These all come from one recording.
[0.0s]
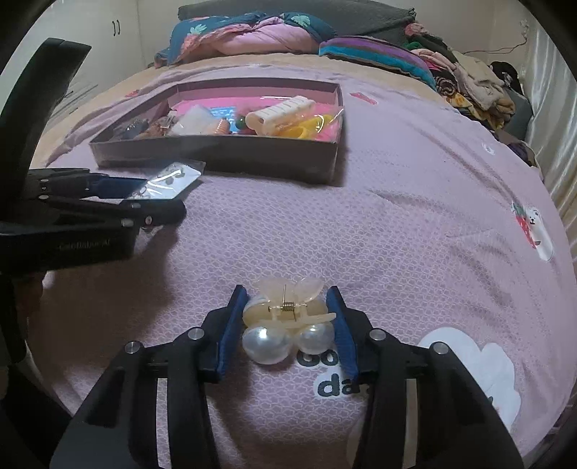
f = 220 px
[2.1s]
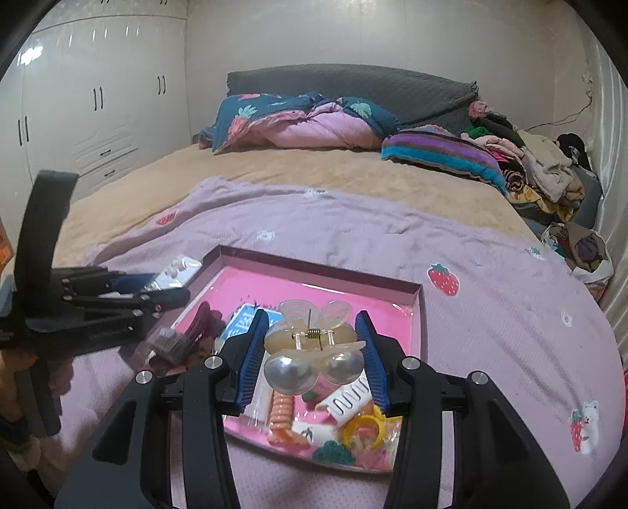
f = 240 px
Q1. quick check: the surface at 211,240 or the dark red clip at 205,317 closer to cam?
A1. The dark red clip at 205,317

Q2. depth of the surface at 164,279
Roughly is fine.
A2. Around 193 mm

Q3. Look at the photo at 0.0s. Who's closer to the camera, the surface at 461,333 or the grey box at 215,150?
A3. The surface at 461,333

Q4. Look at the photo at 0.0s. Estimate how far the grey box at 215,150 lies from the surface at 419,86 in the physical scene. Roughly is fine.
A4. Around 923 mm

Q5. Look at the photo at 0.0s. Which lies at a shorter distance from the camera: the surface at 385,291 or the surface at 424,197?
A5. The surface at 385,291

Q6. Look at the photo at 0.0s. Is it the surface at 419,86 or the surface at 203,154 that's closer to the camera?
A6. The surface at 203,154

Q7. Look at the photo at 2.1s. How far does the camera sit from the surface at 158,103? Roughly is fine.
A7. Around 1747 mm

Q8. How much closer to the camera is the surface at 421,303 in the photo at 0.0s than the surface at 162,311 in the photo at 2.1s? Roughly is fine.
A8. 47 mm

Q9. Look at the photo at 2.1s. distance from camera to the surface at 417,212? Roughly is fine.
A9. Around 535 mm

